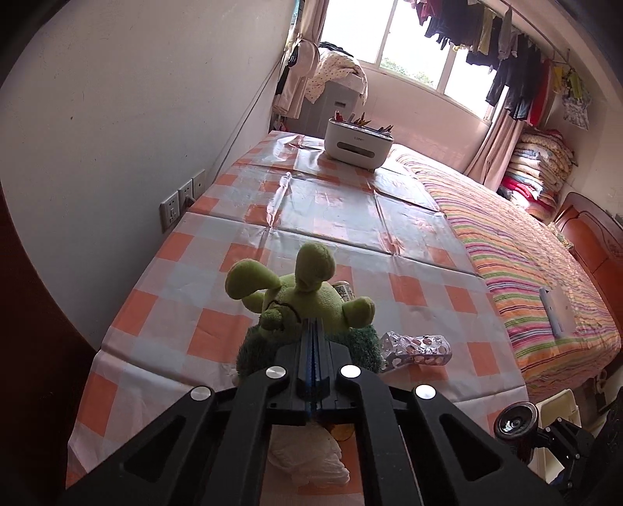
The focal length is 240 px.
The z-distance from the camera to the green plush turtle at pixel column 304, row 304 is 5.3 inches.
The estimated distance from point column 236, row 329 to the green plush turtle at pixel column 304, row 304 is 4.7 inches.
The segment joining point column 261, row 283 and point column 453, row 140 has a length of 116.8 inches.
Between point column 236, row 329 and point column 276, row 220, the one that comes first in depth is point column 236, row 329.
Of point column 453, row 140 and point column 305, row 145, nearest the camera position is point column 305, row 145.
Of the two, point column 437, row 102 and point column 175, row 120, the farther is point column 437, row 102.
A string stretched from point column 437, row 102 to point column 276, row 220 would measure 105.7 inches.
